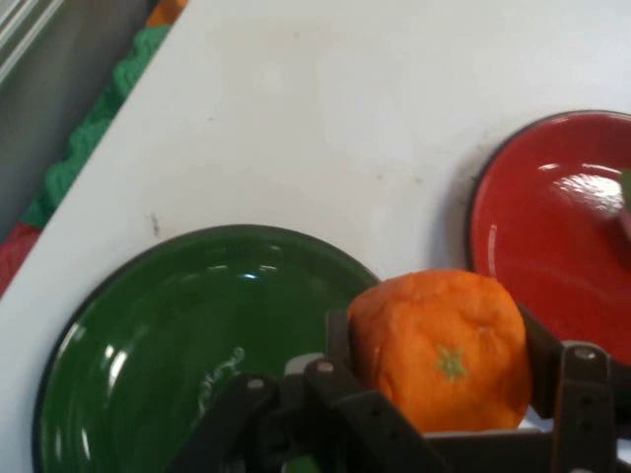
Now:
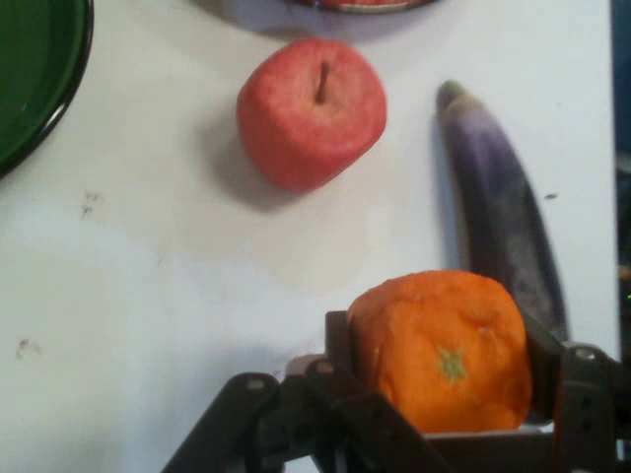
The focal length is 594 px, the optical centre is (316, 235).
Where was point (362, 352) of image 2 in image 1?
moved
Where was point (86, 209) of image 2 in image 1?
out of view
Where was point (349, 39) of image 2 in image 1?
out of view
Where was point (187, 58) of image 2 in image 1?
hidden
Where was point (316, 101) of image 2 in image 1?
out of view
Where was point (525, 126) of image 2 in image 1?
out of view
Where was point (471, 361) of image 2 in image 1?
moved
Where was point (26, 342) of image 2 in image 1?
out of view
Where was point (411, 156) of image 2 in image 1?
out of view
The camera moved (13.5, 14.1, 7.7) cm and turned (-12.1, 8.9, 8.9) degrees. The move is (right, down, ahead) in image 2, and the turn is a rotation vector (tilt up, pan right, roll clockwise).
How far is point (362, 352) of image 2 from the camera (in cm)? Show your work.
Same point in image 1: it moved, so can't triangulate
Depth: about 15.9 cm
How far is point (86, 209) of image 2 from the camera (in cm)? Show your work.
Same point in image 1: out of view, so can't triangulate
Depth: about 29.9 cm
